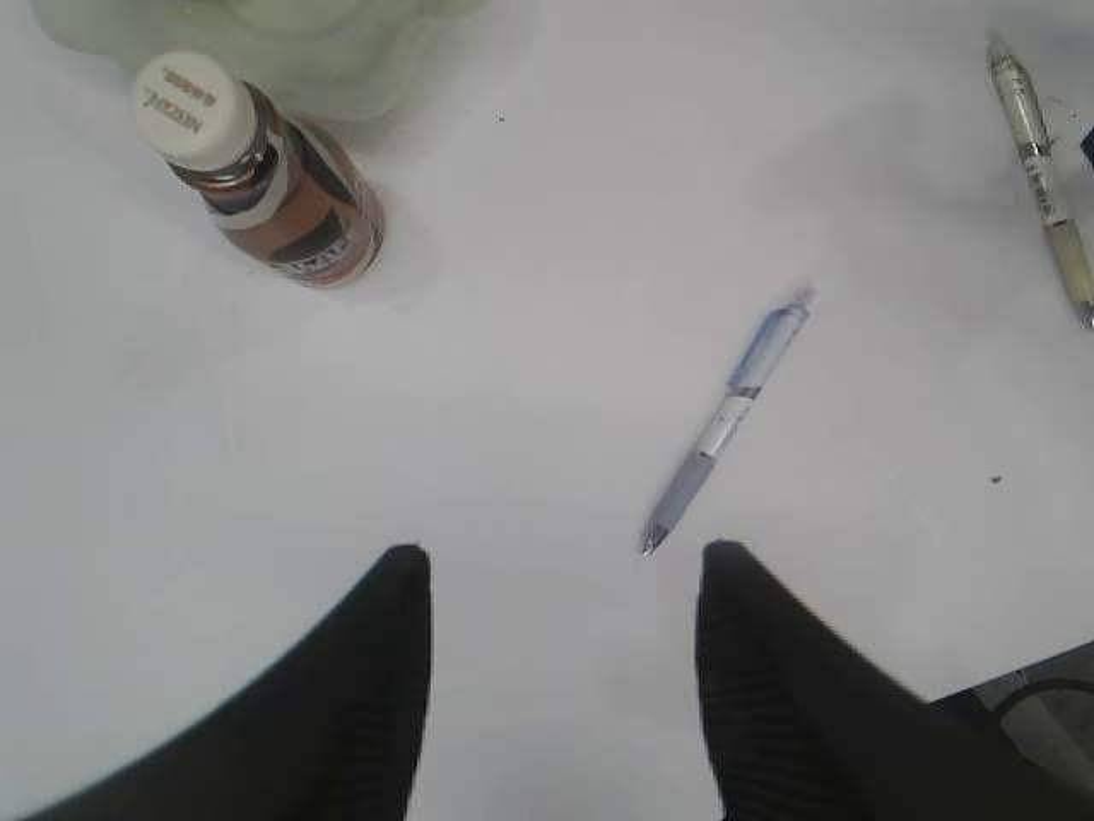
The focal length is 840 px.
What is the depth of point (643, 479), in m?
0.403
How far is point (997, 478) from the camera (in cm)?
40.6
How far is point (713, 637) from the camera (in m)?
0.109
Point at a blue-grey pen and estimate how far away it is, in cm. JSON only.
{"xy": [783, 324], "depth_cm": 39.9}
